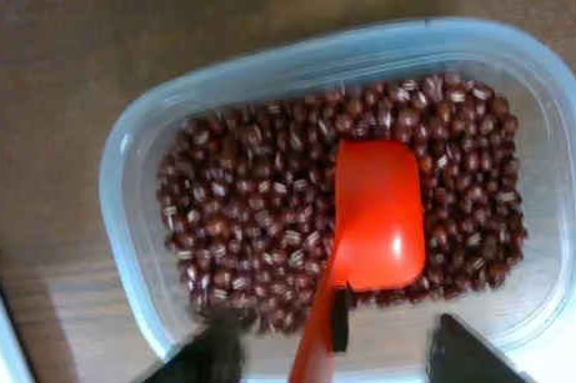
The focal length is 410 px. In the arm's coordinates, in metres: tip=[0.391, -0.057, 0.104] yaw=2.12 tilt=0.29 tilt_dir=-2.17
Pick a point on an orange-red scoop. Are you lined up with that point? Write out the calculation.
Orange-red scoop: pixel (380, 210)
Going straight down, the gripper lands at: (340, 331)
Offset right in the picture ≈ 0.007 m
Offset up in the picture ≈ 0.019 m
Picture right, in the arm's axes = (cos(yaw), sin(yaw)) = (cos(2.12), sin(2.12)) = (-0.522, 0.853)
Picture up, in the arm's axes = (-sin(yaw), cos(yaw)) = (-0.853, -0.522)
Move = offset right × picture right + offset up × picture up = 0.007 × (-0.522, 0.853) + 0.019 × (-0.853, -0.522) = (-0.020, -0.004) m
Target = tip + move = (0.391, -0.057) + (-0.020, -0.004) = (0.371, -0.061) m
Length of the move = √((-0.020)² + (-0.004)²) = 0.02040 m
Lined up (within 0.02 m)? 0.02040 ≥ 0.02, so no
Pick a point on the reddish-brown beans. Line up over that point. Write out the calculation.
Reddish-brown beans: pixel (245, 210)
Going straight down, the gripper lands at: (340, 331)
Offset right in the picture ≈ -0.042 m
Offset up in the picture ≈ 0.015 m
Picture right, in the arm's axes = (cos(yaw), sin(yaw)) = (cos(2.12), sin(2.12)) = (-0.522, 0.853)
Picture up, in the arm's axes = (-sin(yaw), cos(yaw)) = (-0.853, -0.522)
Move = offset right × picture right + offset up × picture up = -0.042 × (-0.522, 0.853) + 0.015 × (-0.853, -0.522) = (0.009, -0.044) m
Target = tip + move = (0.391, -0.057) + (0.009, -0.044) = (0.400, -0.101) m
Length of the move = √(0.009² + (-0.044)²) = 0.045 m
Lined up before the move (within 0.02 m)? 0.045 ≥ 0.02, so no
